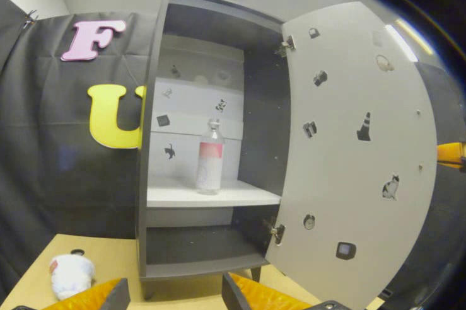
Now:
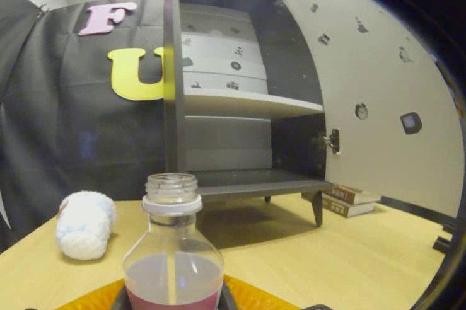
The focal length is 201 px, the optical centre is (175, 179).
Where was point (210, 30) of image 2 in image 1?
[195, 77]
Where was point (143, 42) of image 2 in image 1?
[125, 77]
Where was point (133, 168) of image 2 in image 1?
[108, 210]
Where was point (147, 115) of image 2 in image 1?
[124, 161]
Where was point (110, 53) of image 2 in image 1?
[90, 89]
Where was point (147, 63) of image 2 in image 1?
[127, 105]
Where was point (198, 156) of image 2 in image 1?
[164, 215]
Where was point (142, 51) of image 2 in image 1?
[123, 89]
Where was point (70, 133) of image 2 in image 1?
[50, 174]
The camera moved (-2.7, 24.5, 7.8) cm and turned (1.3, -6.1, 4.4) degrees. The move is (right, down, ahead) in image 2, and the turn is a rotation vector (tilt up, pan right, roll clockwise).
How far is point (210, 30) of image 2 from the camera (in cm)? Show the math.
Match in image 1: (195, 77)
Lens distortion: too large to triangulate
Depth by eye ≈ 56.5 cm
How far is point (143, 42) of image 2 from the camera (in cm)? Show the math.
Match in image 1: (125, 77)
Lens distortion: too large to triangulate
Depth by eye ≈ 71.6 cm
